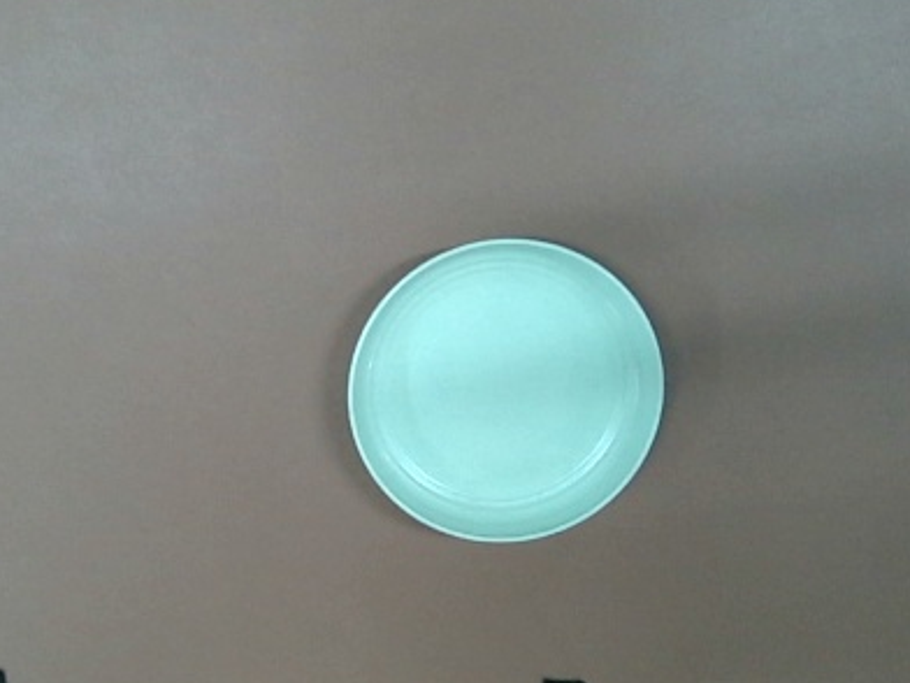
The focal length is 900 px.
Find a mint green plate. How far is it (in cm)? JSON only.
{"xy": [507, 393], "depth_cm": 59.3}
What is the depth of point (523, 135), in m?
0.56
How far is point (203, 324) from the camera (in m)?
0.59
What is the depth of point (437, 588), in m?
0.63
